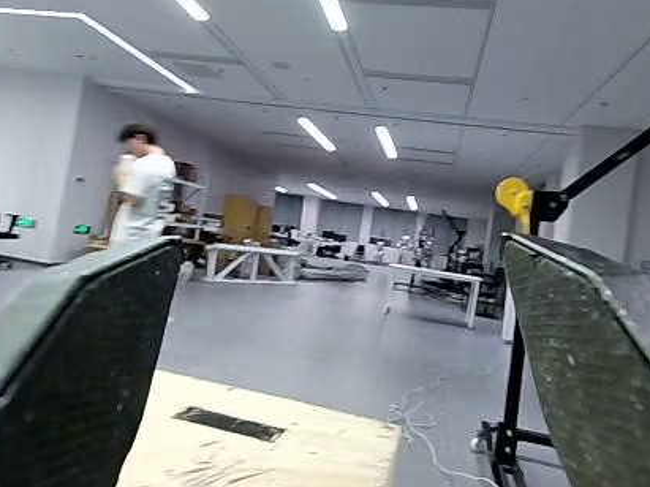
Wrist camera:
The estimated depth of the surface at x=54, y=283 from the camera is 6.8 cm.
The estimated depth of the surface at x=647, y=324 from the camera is 6.1 cm.
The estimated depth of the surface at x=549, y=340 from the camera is 8.0 cm.
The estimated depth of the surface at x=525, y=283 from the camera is 9.0 cm.
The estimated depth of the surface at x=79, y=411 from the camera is 7.1 cm.
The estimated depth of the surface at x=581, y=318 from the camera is 7.0 cm.
